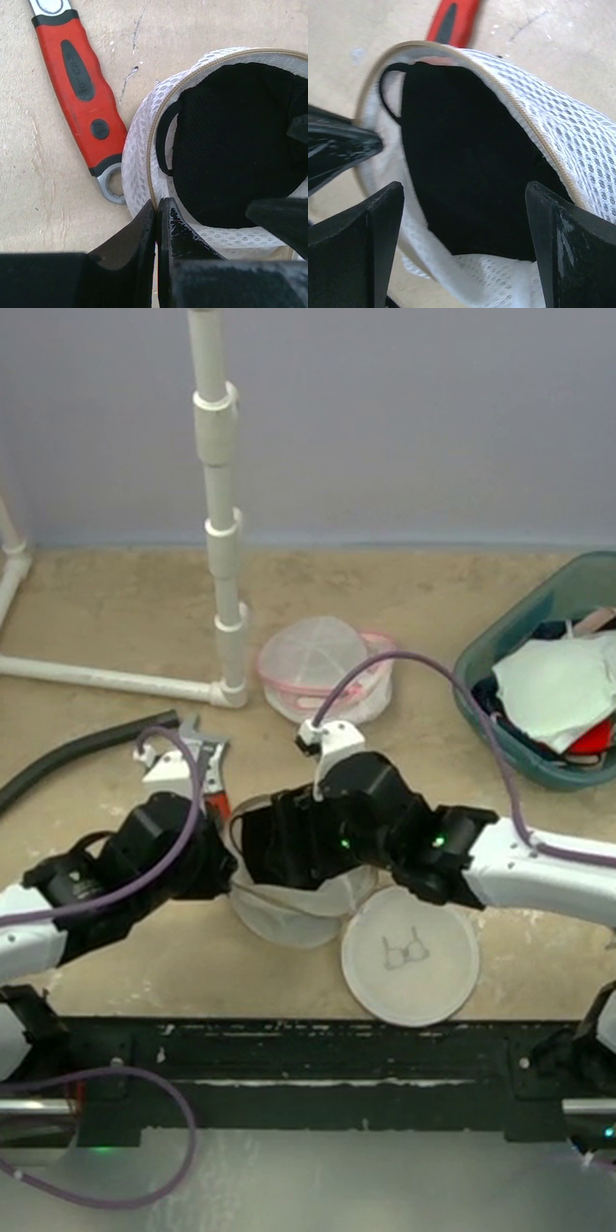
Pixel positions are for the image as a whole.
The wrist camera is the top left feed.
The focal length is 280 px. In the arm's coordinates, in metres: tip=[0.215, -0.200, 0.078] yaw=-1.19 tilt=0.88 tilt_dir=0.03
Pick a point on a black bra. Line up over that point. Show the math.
Black bra: at (240, 154)
Going straight down, the gripper lands at: (131, 187)
Gap right in the image ≈ 0.059 m
Gap up in the image ≈ 0.026 m
Image right, in the arm's axes = (cos(yaw), sin(yaw)) = (cos(-1.19), sin(-1.19)) = (0.372, -0.928)
Image up, in the arm's axes = (-sin(yaw), cos(yaw)) = (0.928, 0.372)
Move = gap right × image right + gap up × image up = 0.059 × (0.372, -0.928) + 0.026 × (0.928, 0.372) = (0.046, -0.045) m
Goal = tip + move = (0.215, -0.200) + (0.046, -0.045) = (0.261, -0.245) m
Distance to move = √(0.046² + (-0.045)²) = 0.064 m
Lined up before moving (within 0.02 m)? 0.064 ≥ 0.02, so no
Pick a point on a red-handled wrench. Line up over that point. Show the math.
Red-handled wrench: at (80, 83)
Going straight down, the gripper lands at: (131, 187)
Gap right in the image ≈ -0.038 m
Gap up in the image ≈ 0.071 m
Image right, in the arm's axes = (cos(yaw), sin(yaw)) = (cos(-1.19), sin(-1.19)) = (0.372, -0.928)
Image up, in the arm's axes = (-sin(yaw), cos(yaw)) = (0.928, 0.372)
Move = gap right × image right + gap up × image up = -0.038 × (0.372, -0.928) + 0.071 × (0.928, 0.372) = (0.052, 0.062) m
Goal = tip + move = (0.215, -0.200) + (0.052, 0.062) = (0.267, -0.138) m
Distance to move = √(0.052² + 0.062²) = 0.081 m
Lined up before moving (within 0.02 m)? 0.081 ≥ 0.02, so no
